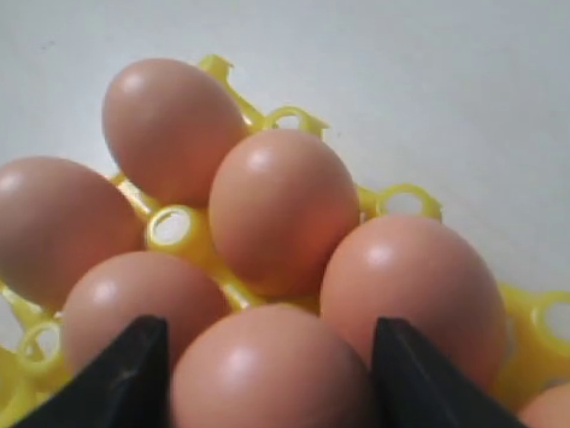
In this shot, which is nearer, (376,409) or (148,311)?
(376,409)

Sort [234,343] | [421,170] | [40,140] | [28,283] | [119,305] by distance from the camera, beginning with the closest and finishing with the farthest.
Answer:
[234,343], [119,305], [28,283], [421,170], [40,140]

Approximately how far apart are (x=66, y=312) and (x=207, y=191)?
0.189 feet

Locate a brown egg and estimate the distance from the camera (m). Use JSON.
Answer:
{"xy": [266, 418], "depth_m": 0.091}

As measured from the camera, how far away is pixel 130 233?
0.593 feet

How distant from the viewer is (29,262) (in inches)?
6.52

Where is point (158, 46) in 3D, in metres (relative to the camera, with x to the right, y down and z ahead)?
(-0.059, -0.078, 0.275)

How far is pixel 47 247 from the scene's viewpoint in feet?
0.539

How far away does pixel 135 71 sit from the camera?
174 mm

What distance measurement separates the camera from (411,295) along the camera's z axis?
0.123 metres

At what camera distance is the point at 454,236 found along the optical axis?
5.27 inches

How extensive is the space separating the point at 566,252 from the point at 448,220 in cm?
3.7

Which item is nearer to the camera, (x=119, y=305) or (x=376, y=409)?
(x=376, y=409)

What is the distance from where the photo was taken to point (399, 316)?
0.405ft

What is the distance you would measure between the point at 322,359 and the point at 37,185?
0.105 m

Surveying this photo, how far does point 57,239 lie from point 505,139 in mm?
151

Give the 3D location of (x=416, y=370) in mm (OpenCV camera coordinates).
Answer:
(21, 25, 96)

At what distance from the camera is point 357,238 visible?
5.35 inches
